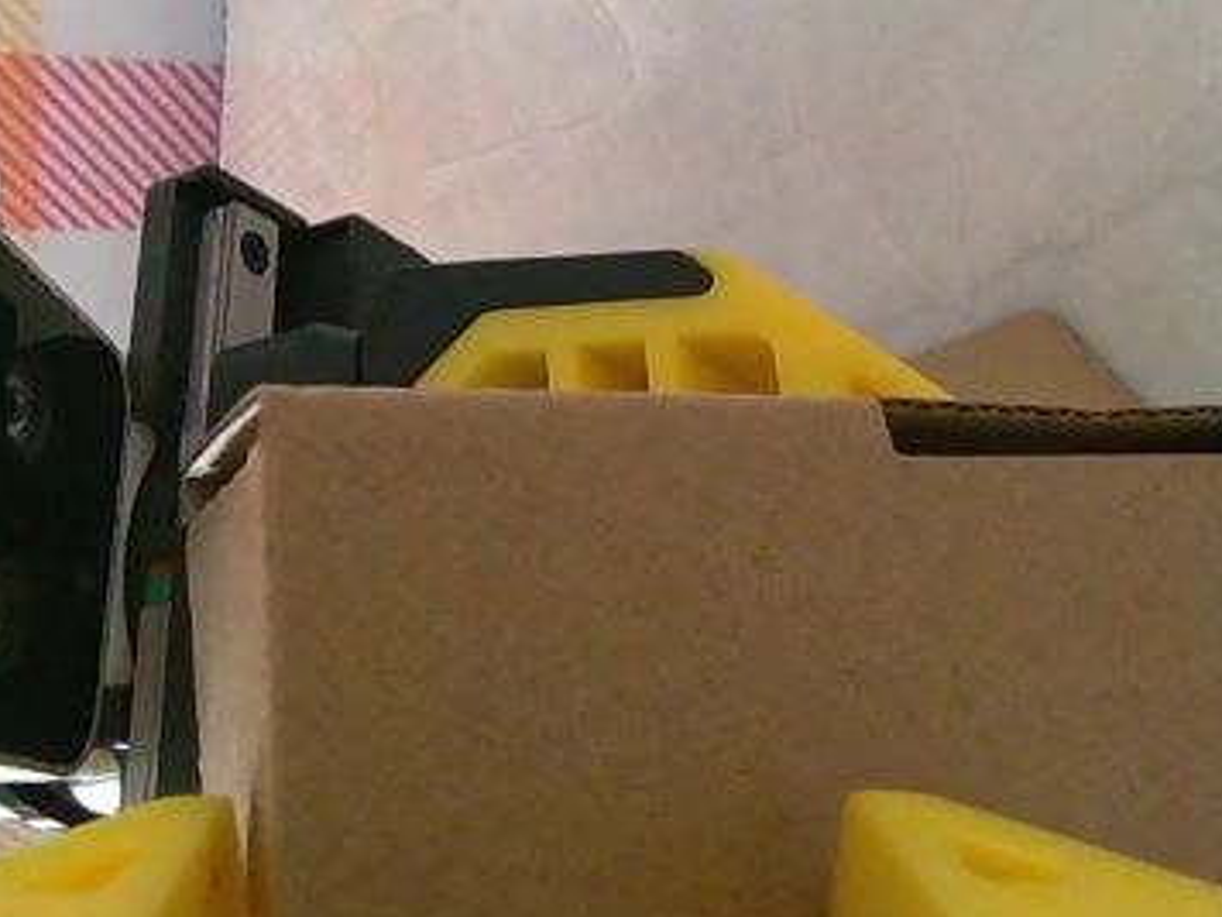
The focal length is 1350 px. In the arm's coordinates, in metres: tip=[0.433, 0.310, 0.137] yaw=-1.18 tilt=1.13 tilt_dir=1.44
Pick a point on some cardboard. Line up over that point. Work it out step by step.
Cardboard: at (561, 661)
Spot straight below the gripper: (541, 867)
Gap right in the image ≈ 0.005 m
Gap up in the image ≈ 0.015 m
Image right, in the arm's axes = (cos(yaw), sin(yaw)) = (cos(-1.18), sin(-1.18)) = (0.381, -0.925)
Image up, in the arm's axes = (-sin(yaw), cos(yaw)) = (0.925, 0.381)
Move = gap right · image right + gap up · image up = 0.005 · (0.381, -0.925) + 0.015 · (0.925, 0.381) = (0.016, 0.001) m
New position = tip + move = (0.433, 0.310) + (0.016, 0.001) = (0.449, 0.311) m
Length of the move = √(0.016² + 0.001²) = 0.016 m
Lined up already (within 0.02 m)? 0.016 < 0.02, so yes
